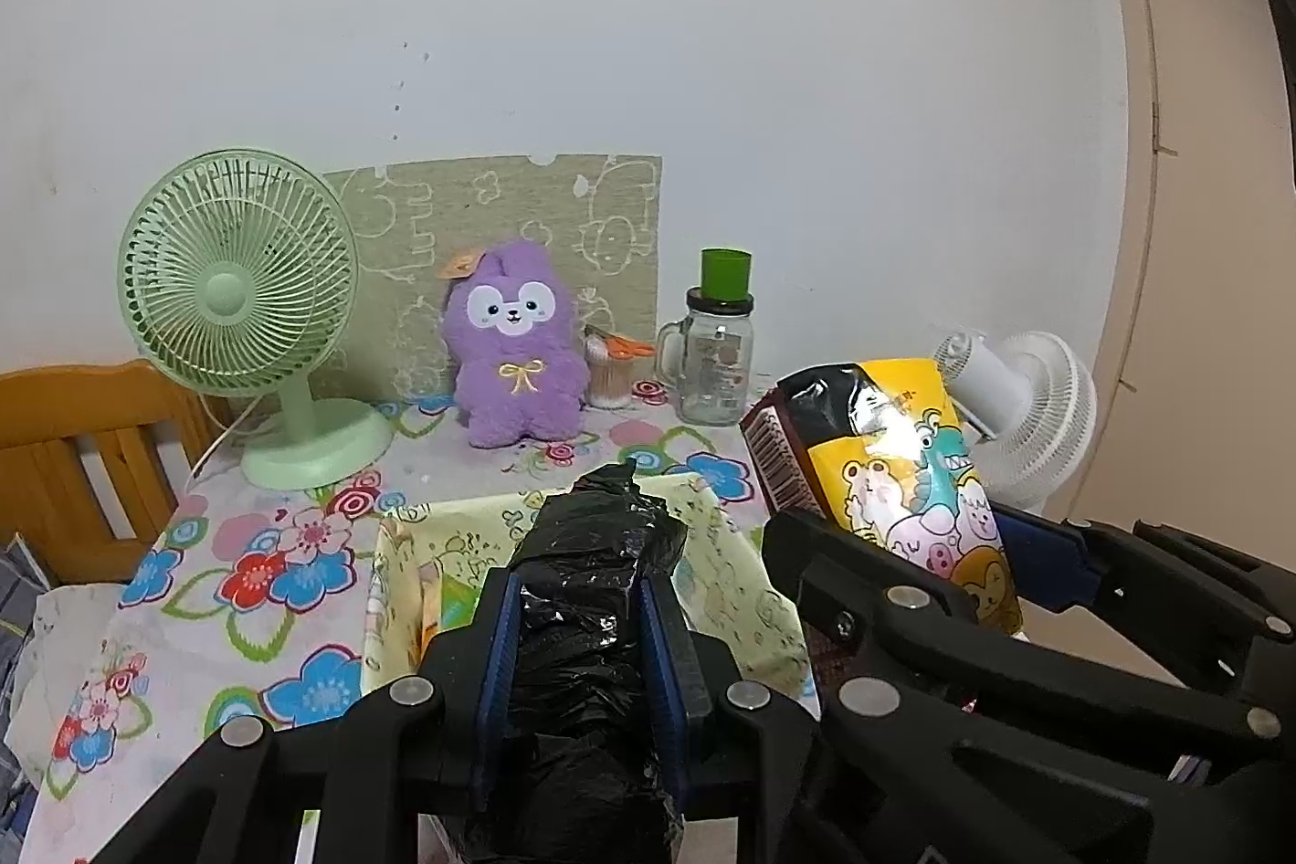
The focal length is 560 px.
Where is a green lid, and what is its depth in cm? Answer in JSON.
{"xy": [727, 276], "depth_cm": 53.1}
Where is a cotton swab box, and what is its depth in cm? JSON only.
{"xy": [612, 367], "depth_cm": 61.5}
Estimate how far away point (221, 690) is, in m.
0.293
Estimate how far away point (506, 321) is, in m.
0.555
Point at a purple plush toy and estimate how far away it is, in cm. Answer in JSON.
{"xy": [513, 351], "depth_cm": 55.0}
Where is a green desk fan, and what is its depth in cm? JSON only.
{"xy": [237, 294], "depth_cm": 36.4}
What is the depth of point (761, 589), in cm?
26.0
